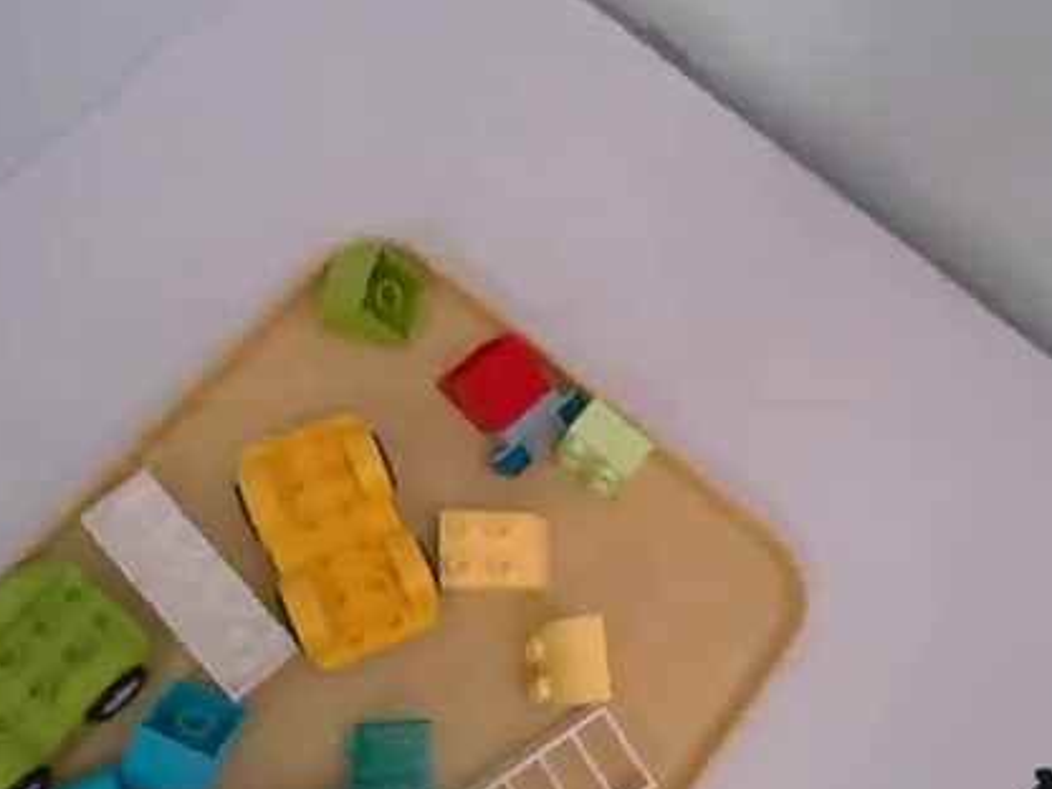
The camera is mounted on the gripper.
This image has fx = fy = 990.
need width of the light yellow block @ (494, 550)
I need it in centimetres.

Something like 4.5 centimetres.

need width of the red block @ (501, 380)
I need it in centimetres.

Something like 4.0 centimetres.

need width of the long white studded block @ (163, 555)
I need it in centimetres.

Something like 3.2 centimetres.

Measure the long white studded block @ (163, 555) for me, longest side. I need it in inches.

Around 3.8 inches, longest side.

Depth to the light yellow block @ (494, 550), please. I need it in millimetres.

405 millimetres or so.

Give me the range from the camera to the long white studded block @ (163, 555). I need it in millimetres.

It's 390 millimetres away.

